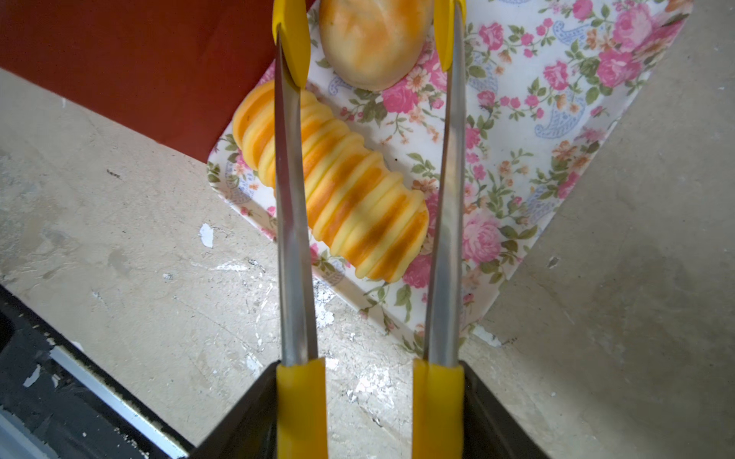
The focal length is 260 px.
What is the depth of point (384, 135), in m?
0.19
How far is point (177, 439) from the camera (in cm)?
19.4
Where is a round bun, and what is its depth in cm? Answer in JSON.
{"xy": [373, 39], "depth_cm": 14.9}
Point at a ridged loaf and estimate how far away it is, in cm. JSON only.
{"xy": [349, 190], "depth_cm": 14.8}
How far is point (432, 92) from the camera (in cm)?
18.8
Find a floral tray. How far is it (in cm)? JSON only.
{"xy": [537, 119], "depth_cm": 18.3}
